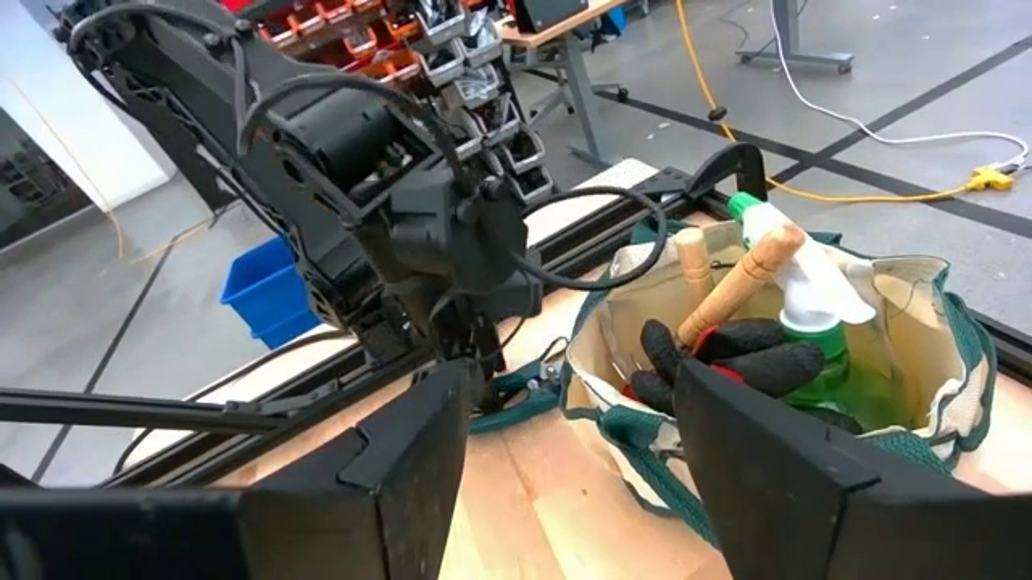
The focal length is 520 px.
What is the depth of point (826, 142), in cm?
209.0
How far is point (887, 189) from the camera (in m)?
1.754
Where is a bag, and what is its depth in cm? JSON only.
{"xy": [923, 340], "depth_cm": 22.8}
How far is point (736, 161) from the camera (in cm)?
55.9
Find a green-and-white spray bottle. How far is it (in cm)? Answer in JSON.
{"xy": [850, 389], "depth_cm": 27.6}
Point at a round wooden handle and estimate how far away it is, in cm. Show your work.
Position in the image: (771, 252)
Edge pixels: (686, 345), (796, 225)
Size in pixels = sqrt((796 - 686)**2 + (345 - 225)**2) = 163 px
Physical size ~ 7.6 cm
Depth = focal length * physical size / size in pixels = 520 * 7.6 / 163 = 24.2 cm
